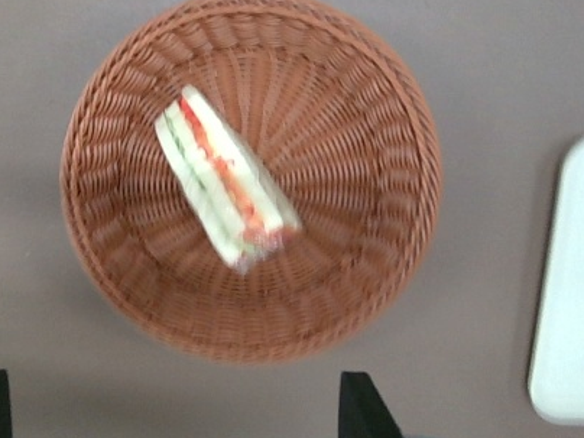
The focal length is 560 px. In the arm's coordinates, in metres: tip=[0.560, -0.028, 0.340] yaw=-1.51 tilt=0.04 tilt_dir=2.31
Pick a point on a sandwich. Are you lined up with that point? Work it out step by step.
Sandwich: pixel (247, 217)
Where the gripper would land: (210, 215)
Error right in the image ≈ 0.025 m
Error up in the image ≈ 0.001 m
Image right, in the arm's axes = (cos(yaw), sin(yaw)) = (cos(-1.51), sin(-1.51)) = (0.061, -0.998)
Image up, in the arm's axes = (-sin(yaw), cos(yaw)) = (0.998, 0.061)
Move = error right · image right + error up · image up = 0.025 · (0.061, -0.998) + 0.001 · (0.998, 0.061) = (0.003, -0.025) m
Target = tip + move = (0.560, -0.028) + (0.003, -0.025) = (0.563, -0.053) m
Distance to move = √(0.003² + (-0.025)²) = 0.025 m
Lined up (within 0.02 m)? 0.025 ≥ 0.02, so no
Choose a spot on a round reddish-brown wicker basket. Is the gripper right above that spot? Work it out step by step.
Round reddish-brown wicker basket: pixel (327, 104)
Where the gripper would land: (210, 215)
Error right in the image ≈ 0.093 m
Error up in the image ≈ 0.072 m
Image right, in the arm's axes = (cos(yaw), sin(yaw)) = (cos(-1.51), sin(-1.51)) = (0.061, -0.998)
Image up, in the arm's axes = (-sin(yaw), cos(yaw)) = (0.998, 0.061)
Move = error right · image right + error up · image up = 0.093 · (0.061, -0.998) + 0.072 · (0.998, 0.061) = (0.078, -0.088) m
Target = tip + move = (0.560, -0.028) + (0.078, -0.088) = (0.638, -0.116) m
Distance to move = √(0.078² + (-0.088)²) = 0.118 m
Lined up (within 0.02 m)? 0.118 ≥ 0.02, so no
